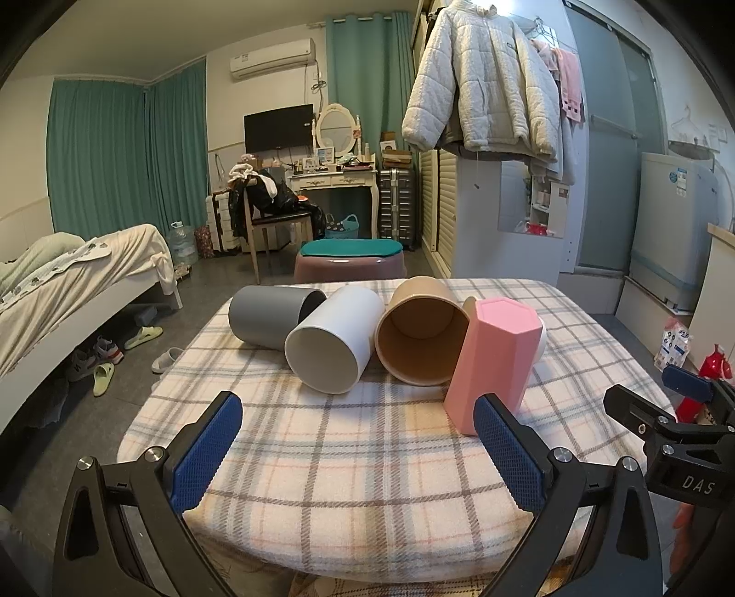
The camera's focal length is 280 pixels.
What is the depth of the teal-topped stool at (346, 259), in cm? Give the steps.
True size ≈ 30.9 cm
Endpoints: (295, 261), (402, 257)
Apparent size = √((402 - 295)² + (261 - 257)²) = 107 px
Distance = focal length · true size / apparent size = 280 · 30.9 / 107 = 80.9 cm
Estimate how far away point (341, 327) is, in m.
0.227
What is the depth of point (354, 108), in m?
2.136
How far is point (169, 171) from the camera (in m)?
2.582
